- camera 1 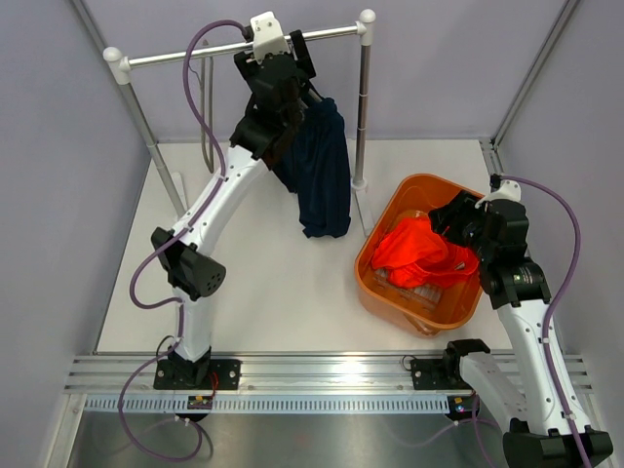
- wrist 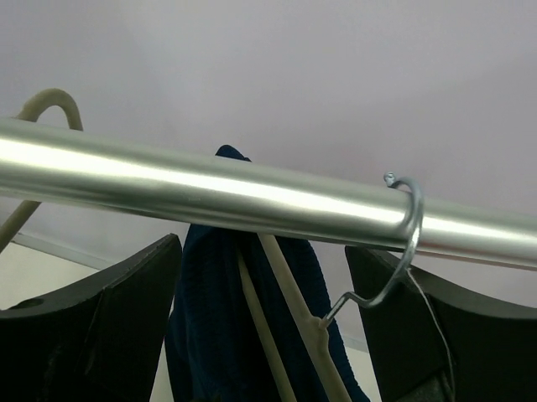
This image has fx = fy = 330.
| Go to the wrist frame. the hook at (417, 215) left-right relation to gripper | right |
